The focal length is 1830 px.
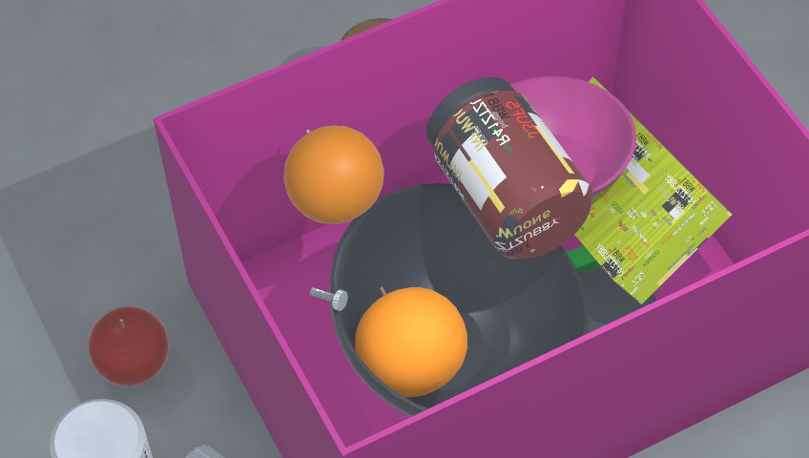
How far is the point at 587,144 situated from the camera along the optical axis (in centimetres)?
141.6

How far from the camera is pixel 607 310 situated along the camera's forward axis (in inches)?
55.53

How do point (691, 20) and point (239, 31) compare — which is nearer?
point (691, 20)

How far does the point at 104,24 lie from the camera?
64.02 inches

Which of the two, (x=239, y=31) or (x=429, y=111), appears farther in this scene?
(x=239, y=31)

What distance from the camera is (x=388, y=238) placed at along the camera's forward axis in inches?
54.04

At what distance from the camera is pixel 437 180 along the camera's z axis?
1.523 meters

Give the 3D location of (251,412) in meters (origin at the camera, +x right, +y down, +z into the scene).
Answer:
(-0.118, 0.142, 1.408)

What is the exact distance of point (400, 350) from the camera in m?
1.255

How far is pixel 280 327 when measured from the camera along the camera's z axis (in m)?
1.447

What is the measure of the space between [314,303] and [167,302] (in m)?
0.118

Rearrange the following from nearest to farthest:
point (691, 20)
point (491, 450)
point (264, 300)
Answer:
point (491, 450)
point (691, 20)
point (264, 300)

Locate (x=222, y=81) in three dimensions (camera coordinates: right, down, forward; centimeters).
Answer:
(-15.8, -12.8, 158.8)

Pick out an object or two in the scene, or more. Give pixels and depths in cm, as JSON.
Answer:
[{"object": "bolt", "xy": [335, 299], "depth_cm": 127.4}]

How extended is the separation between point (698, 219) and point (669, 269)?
44 millimetres

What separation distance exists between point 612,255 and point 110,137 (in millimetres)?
467

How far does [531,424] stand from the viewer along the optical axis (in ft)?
4.092

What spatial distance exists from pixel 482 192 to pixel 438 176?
25.5 cm
